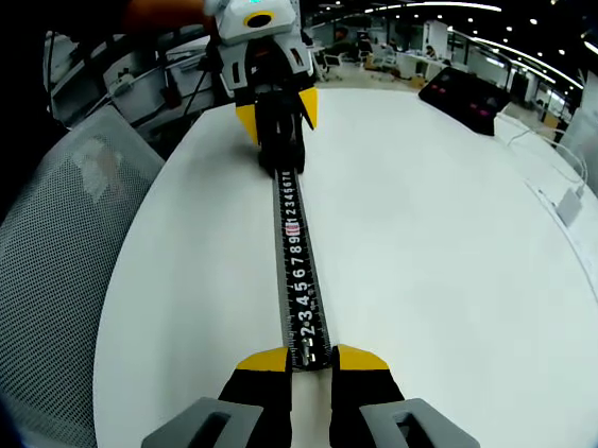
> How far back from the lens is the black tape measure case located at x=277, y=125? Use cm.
22 centimeters
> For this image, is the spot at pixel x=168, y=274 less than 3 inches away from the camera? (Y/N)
N
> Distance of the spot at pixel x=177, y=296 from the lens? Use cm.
16 centimeters
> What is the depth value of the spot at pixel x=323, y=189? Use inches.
9 inches
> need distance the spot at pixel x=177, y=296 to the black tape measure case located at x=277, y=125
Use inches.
7 inches
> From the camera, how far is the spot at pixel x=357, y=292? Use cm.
14 centimeters
